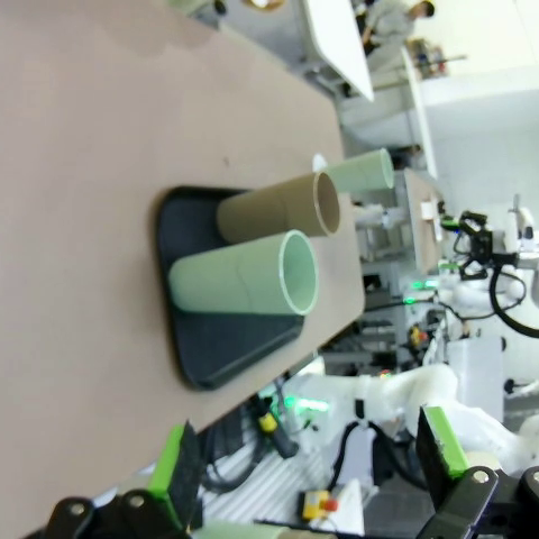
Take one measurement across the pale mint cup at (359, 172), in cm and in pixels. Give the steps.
Real size ~ 7.6 cm
Endpoints: (356, 156), (364, 190)
Size in the image = sqrt((364 - 356)**2 + (190 - 156)**2) = 35 px
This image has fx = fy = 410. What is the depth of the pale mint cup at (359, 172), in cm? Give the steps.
Distance = focal length * real size / size in the image = 410 * 7.6 / 35 = 89.0 cm
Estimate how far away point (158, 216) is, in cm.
46.5
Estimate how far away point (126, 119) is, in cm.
43.1
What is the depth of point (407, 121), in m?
3.461
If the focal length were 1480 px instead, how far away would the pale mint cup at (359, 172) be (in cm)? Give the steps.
Distance = focal length * real size / size in the image = 1480 * 7.6 / 35 = 321.4 cm
